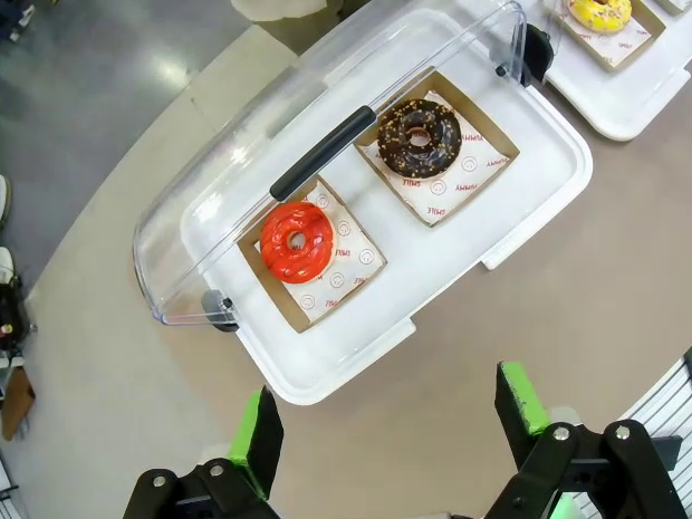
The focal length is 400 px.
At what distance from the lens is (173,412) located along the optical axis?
1538 mm

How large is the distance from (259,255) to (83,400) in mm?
1918

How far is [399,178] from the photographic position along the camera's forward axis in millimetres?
446

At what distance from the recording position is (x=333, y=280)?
47.1cm

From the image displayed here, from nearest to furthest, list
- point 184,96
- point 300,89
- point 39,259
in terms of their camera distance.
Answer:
point 300,89
point 184,96
point 39,259

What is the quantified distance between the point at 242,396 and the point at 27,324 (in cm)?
228.7

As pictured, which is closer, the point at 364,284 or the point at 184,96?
the point at 364,284

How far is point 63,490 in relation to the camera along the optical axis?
1773 mm

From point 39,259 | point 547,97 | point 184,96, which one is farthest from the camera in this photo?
point 39,259

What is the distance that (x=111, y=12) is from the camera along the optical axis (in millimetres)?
1908

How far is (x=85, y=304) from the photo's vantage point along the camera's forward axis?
1.727m

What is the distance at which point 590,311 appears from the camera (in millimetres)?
394

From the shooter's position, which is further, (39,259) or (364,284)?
(39,259)

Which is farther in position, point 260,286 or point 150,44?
point 150,44

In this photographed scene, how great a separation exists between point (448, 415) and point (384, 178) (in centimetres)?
27.9

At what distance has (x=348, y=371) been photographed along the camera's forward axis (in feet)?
1.441

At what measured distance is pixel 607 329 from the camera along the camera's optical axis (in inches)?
15.23

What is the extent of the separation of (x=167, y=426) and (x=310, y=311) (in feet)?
4.791

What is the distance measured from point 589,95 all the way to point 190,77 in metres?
1.724

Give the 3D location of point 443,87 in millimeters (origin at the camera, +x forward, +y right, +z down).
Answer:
(426, 112, -197)

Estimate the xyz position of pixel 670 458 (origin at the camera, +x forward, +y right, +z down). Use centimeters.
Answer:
(44.2, 52.5, 32.1)

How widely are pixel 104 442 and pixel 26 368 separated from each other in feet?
2.761

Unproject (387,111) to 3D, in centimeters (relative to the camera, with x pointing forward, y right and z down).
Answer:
(43.3, 4.7, -16.7)
